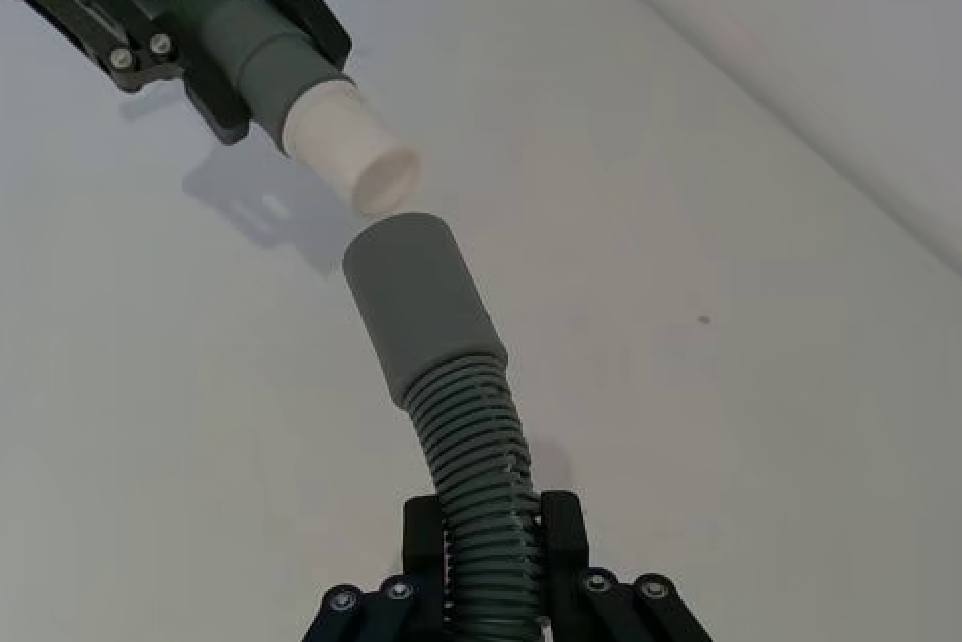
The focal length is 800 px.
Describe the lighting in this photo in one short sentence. The lighting is dim, with soft shadows on the pale surface.
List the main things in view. Ribbed hose, tube fittings, two black grippers, pale surface
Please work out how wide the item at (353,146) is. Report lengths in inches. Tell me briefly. In reality, the item at (353,146) is 0.8in wide.
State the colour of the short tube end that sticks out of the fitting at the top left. It is a pale, pinkish white.
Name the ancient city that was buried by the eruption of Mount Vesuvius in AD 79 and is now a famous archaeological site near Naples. The city was Pompeii.
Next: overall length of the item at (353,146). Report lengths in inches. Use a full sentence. The true length of the item at (353,146), not its pixel size, is 1.4in.
